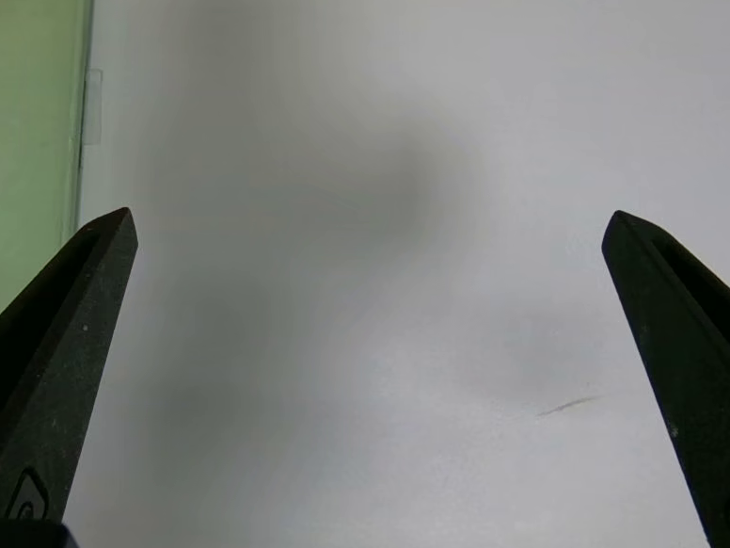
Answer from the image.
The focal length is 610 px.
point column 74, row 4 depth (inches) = 9.3
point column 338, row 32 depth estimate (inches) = 9.5
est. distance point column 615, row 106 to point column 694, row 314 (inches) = 6.9
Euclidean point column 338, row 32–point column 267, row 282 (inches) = 4.1
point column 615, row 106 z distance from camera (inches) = 9.5
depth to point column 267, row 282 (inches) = 9.5
